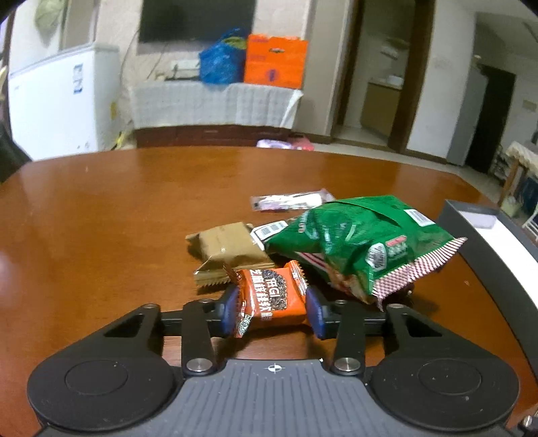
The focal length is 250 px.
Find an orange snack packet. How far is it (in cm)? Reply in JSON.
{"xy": [271, 294], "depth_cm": 13.9}
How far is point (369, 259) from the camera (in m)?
0.138
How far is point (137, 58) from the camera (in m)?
1.536
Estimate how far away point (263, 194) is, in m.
0.323
